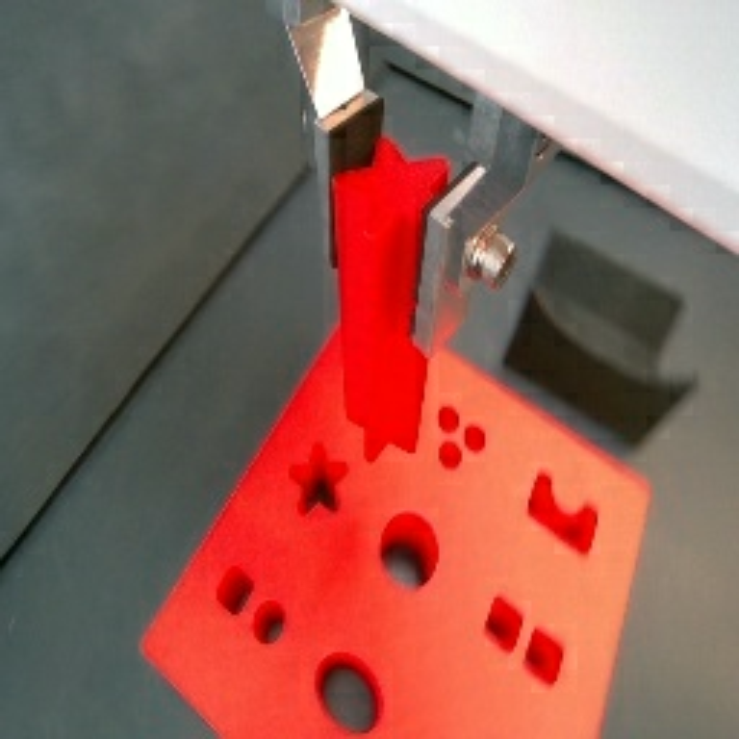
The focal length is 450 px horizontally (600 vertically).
Q1. Distance, the surface at (301, 249) to the surface at (264, 304)? Use cm. A rough figure will do.
A1. 6

Q2. Distance, the surface at (382, 142) to the surface at (422, 85)? Use cm. A rough figure will do.
A2. 46

Q3. Distance, the surface at (183, 685) to the surface at (373, 114)? Use cm. A rough figure will do.
A3. 23

Q4. How far does the surface at (301, 249) lie from the point of view of this shot? Use cm. A rough figure will do.
A4. 43

